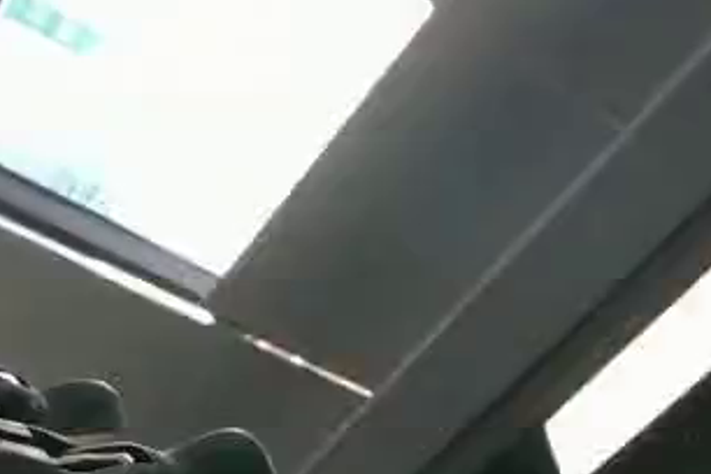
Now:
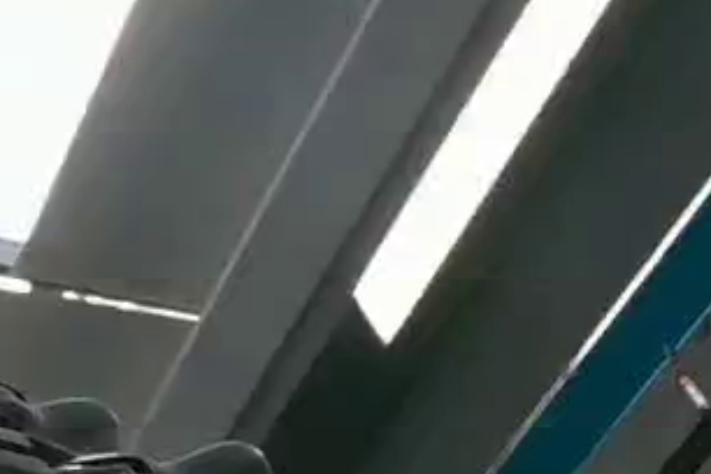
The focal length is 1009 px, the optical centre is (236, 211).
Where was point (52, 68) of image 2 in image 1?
[288, 117]
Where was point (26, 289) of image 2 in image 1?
[208, 321]
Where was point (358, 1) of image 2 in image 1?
[616, 120]
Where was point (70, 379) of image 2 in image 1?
[227, 421]
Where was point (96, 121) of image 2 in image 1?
[318, 179]
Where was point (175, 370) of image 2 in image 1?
[333, 441]
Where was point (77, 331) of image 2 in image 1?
[243, 374]
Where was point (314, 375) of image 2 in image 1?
out of view
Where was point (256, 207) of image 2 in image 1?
[455, 302]
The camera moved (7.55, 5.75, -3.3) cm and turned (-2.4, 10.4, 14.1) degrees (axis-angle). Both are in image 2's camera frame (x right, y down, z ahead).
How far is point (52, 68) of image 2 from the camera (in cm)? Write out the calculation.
Same point in image 1: (288, 117)
Lens distortion: small
Corrected for the turn = (288, 117) rotated by (2.4, -10.4, -14.1) degrees = (75, 86)
Parallax in x = 75 - 52 = 23 px
Pixels from centre = 75 - 236 = -161 px
Depth = (focal length * move right - pixels from centre * move ahead) / parallax = (1009 * 7.55 - (-161) * (-3.3)) / 23 = (7617.95 - 531.3) / 23 = 7086.65 / 23 = 308.1 cm
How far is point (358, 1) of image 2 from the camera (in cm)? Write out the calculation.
Same point in image 1: (616, 120)
Lens distortion: small
Corrected for the turn = (616, 120) rotated by (2.4, -10.4, -14.1) degrees = (385, 18)
Parallax in x = 385 - 358 = 27 px
Pixels from centre = 385 - 236 = 149 px
Depth = (focal length * move right - pixels from centre * move ahead) / parallax = (1009 * 7.55 - 149 * (-3.3)) / 27 = (7617.95 - (-491.7)) / 27 = 8109.65 / 27 = 300.4 cm
